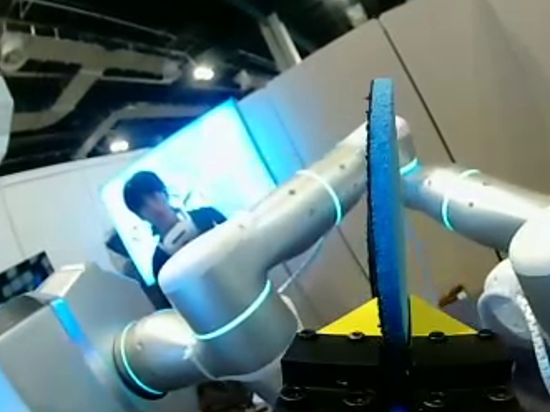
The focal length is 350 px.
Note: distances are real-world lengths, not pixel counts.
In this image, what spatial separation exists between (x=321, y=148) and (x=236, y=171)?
0.533 meters

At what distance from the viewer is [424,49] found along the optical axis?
5.360 feet

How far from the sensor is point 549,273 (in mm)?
161

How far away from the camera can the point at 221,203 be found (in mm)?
1928

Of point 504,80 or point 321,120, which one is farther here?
point 321,120

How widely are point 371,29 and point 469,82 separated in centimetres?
63.2

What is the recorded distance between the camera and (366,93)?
182.8 centimetres

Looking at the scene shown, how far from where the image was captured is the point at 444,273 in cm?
191.9

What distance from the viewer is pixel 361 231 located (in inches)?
82.92

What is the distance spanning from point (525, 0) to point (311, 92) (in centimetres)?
138.7

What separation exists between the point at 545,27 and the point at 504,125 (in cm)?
65.0

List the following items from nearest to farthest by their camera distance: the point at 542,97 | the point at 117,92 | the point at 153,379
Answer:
the point at 153,379
the point at 542,97
the point at 117,92

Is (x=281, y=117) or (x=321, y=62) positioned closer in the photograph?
(x=321, y=62)

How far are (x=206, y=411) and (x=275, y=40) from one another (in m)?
5.219

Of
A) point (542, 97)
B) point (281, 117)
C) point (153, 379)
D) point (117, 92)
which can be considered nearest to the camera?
point (153, 379)

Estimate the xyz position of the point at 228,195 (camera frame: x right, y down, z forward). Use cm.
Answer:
(-25.9, -5.4, 191.9)

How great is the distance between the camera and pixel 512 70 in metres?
1.493

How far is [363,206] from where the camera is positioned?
2.054 metres

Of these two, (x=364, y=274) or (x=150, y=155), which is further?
(x=364, y=274)

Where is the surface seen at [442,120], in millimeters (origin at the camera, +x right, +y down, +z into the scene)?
(893, -465, 1688)

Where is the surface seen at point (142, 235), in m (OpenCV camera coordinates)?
(-0.809, 0.182, 1.989)

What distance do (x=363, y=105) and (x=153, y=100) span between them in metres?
4.749

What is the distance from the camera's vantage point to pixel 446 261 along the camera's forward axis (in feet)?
6.212
